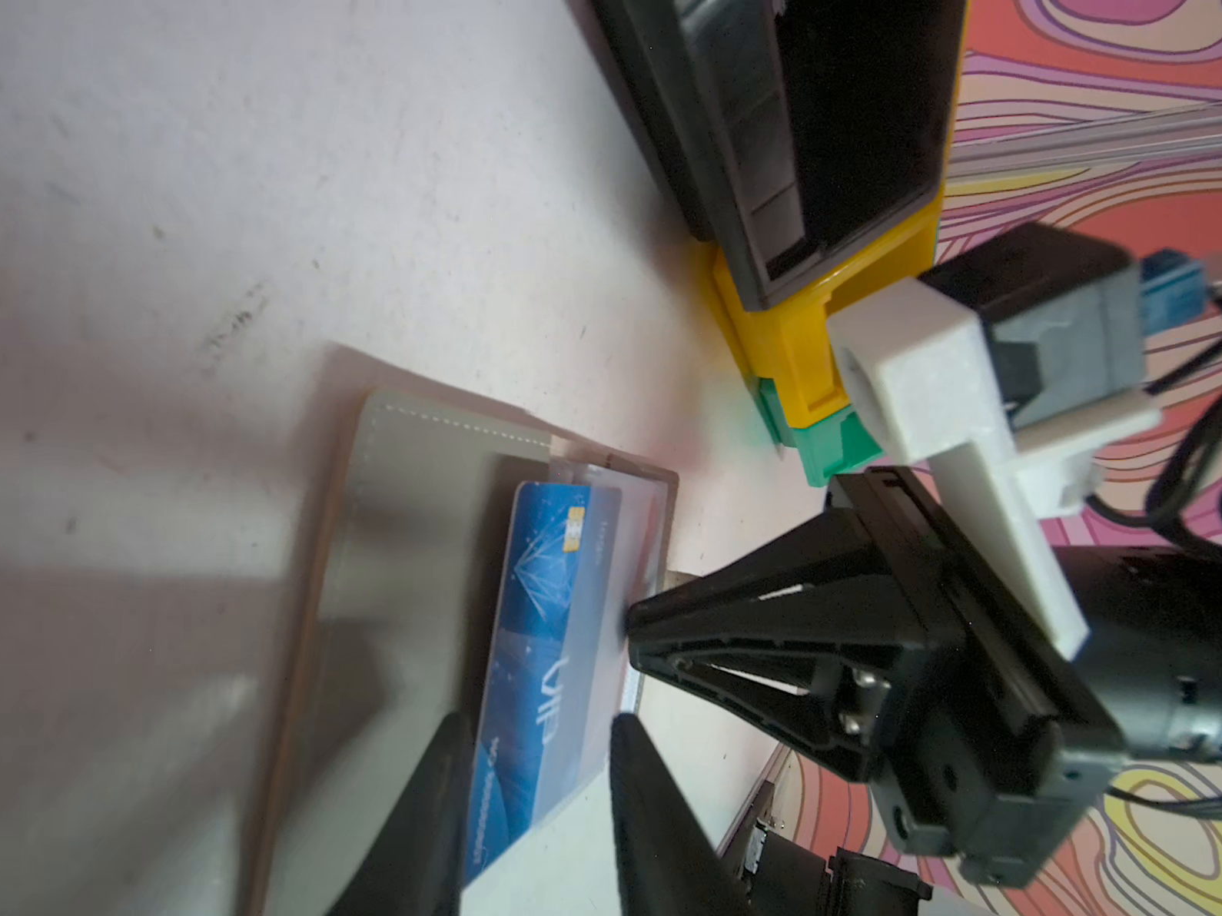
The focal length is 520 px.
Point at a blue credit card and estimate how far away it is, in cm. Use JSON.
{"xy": [563, 520], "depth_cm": 13.3}
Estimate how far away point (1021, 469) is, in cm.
11.3
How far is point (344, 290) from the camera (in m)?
0.085
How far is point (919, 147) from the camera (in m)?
0.176
